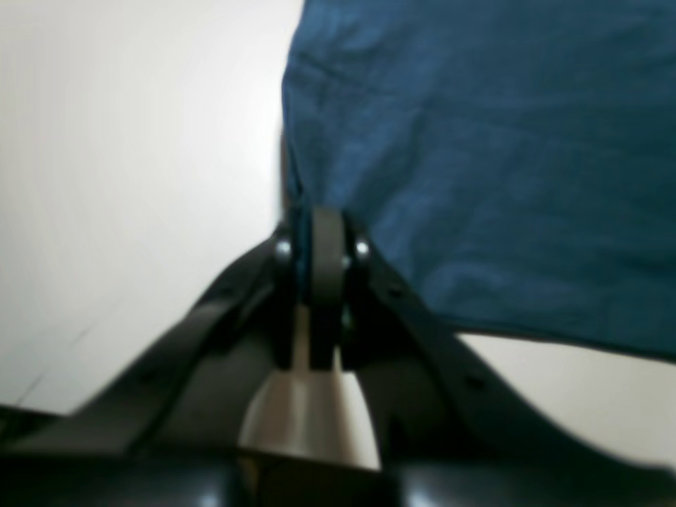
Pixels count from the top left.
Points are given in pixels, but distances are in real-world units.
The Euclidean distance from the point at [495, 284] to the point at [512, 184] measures 45 millimetres.
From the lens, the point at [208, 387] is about 67 millimetres away.
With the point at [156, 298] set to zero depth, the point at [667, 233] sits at 38 millimetres.
